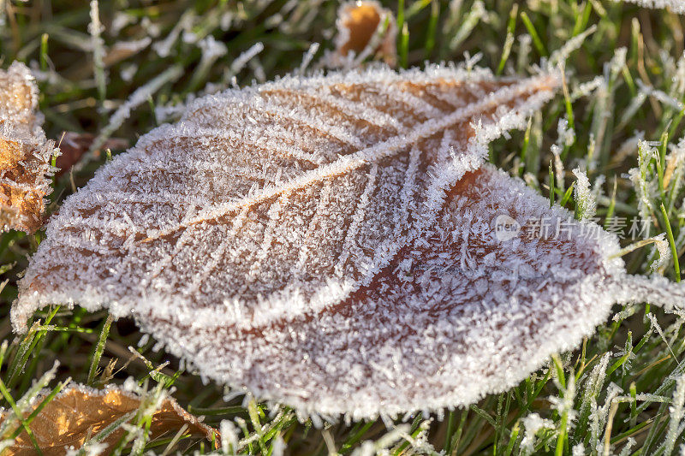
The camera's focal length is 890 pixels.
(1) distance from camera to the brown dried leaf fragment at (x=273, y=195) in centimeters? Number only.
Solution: 10.5
